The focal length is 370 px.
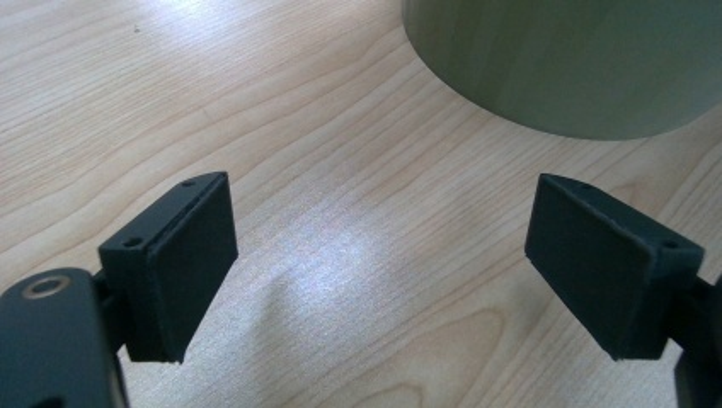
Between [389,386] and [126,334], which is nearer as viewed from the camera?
[126,334]

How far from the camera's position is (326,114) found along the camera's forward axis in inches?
6.33

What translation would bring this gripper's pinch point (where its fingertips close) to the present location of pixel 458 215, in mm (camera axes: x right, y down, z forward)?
(32, 9, 31)

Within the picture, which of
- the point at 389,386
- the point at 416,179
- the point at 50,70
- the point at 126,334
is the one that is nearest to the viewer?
the point at 126,334

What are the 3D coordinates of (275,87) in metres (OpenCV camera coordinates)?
(-0.039, -0.053, 0.168)

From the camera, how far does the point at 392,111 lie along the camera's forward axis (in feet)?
0.532

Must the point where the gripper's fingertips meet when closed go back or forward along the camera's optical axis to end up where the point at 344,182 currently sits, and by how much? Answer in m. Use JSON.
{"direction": "forward", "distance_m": 0.037}

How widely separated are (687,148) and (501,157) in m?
0.080

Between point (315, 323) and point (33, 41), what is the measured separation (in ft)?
0.655

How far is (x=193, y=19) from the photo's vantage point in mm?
190

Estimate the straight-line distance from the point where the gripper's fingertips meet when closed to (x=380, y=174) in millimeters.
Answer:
40

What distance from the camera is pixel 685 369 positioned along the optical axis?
0.063 m

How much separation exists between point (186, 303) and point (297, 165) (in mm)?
81

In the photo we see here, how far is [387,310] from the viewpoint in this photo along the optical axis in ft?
0.401

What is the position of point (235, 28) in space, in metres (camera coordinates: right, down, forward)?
(-0.064, -0.090, 0.187)

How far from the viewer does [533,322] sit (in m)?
0.121

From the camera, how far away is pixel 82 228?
135mm

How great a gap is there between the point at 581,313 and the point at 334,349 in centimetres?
7.0

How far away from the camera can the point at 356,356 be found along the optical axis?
115mm

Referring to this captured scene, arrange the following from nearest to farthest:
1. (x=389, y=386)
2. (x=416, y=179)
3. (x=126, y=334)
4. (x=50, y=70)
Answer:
(x=126, y=334)
(x=389, y=386)
(x=416, y=179)
(x=50, y=70)

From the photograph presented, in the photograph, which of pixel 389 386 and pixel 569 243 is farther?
pixel 389 386

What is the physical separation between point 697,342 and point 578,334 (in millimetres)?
62

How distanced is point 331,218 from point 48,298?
0.285ft

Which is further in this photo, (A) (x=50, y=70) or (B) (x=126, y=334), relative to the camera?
(A) (x=50, y=70)

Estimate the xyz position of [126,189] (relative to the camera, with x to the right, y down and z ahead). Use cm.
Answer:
(-9.1, -0.6, 14.3)

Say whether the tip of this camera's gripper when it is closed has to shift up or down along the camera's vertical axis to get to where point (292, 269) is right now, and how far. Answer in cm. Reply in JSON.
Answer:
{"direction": "down", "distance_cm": 2.7}

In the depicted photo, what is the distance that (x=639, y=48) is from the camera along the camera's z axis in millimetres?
113
